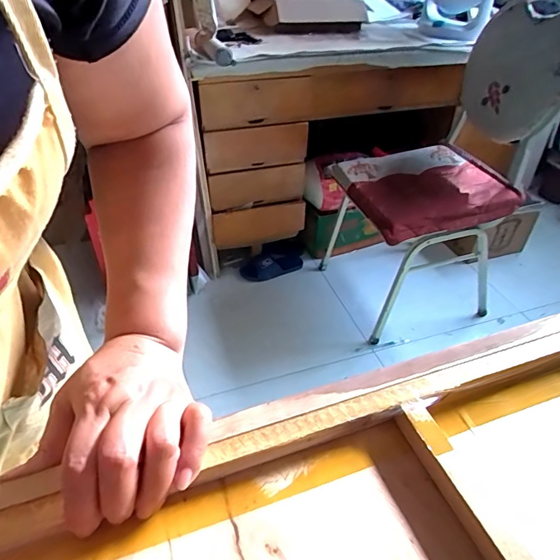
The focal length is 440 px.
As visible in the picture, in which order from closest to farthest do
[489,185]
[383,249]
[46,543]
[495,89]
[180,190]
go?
[46,543]
[180,190]
[489,185]
[495,89]
[383,249]

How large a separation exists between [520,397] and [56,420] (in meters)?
0.316

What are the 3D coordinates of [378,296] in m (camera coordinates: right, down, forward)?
(0.355, 0.060, 1.571)

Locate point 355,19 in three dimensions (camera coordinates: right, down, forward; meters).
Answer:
(0.291, -1.011, 1.693)

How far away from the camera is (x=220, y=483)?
0.889 ft

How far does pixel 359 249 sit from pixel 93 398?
1.677 m

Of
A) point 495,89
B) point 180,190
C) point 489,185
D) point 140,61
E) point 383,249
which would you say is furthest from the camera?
point 383,249

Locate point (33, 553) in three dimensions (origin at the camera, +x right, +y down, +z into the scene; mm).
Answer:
(-132, 146, 233)

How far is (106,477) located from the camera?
0.741ft

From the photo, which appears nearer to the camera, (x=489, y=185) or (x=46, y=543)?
(x=46, y=543)

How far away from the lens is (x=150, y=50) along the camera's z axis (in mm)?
282

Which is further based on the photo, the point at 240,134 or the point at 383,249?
the point at 383,249

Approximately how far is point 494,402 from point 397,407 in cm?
7.5

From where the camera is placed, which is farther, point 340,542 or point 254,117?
point 254,117

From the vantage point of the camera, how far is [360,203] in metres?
1.282

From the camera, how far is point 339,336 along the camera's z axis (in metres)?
1.542

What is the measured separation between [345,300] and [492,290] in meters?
0.633

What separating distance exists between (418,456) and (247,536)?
0.384ft

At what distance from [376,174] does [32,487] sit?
1264 millimetres

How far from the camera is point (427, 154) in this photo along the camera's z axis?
1.522 meters

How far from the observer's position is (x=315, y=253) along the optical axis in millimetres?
1806

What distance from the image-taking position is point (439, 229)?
46.25 inches

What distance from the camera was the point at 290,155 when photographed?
4.821 feet
